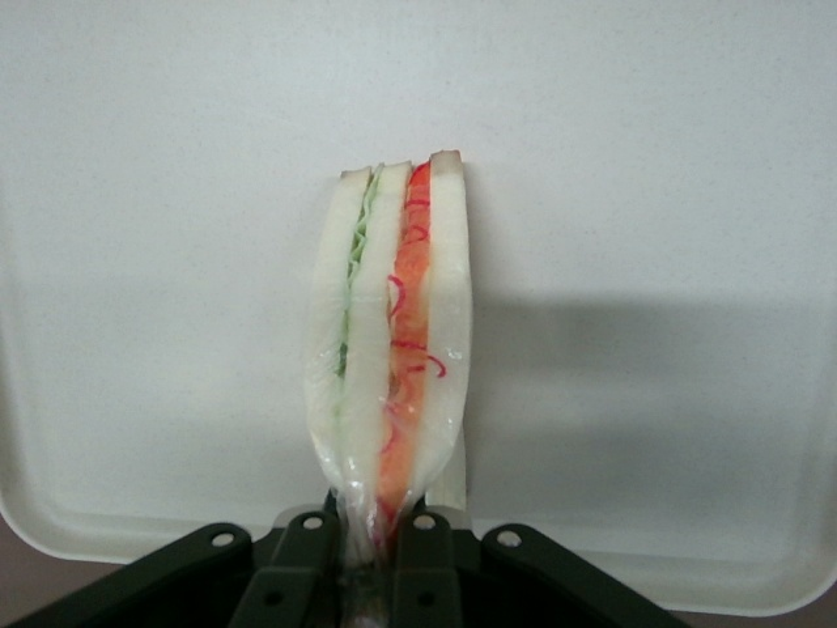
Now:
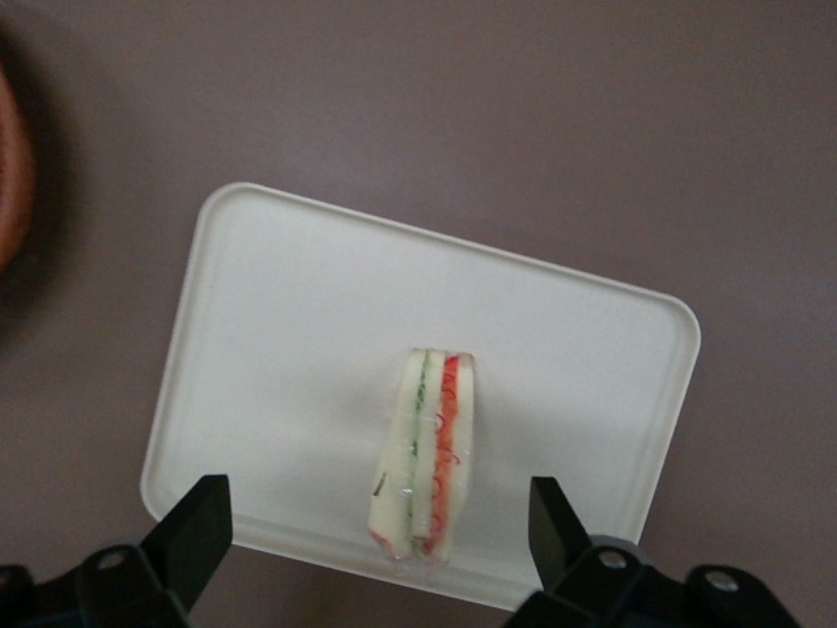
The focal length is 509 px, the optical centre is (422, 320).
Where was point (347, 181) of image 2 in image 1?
out of view
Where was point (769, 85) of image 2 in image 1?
out of view
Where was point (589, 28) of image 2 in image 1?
out of view
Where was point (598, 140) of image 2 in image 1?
out of view
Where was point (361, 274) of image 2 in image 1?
[211, 57]
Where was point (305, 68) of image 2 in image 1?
out of view
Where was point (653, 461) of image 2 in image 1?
out of view
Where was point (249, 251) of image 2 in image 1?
[11, 74]
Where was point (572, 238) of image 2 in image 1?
out of view
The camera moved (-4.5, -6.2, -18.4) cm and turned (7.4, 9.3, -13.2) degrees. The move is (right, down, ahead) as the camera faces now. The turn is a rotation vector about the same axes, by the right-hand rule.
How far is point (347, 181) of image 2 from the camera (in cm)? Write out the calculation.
Match in image 1: out of view, so can't triangulate
Estimated depth ≈ 37.4 cm
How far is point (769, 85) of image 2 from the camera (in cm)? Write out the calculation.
Match in image 1: out of view, so can't triangulate
Estimated depth ≈ 37.3 cm
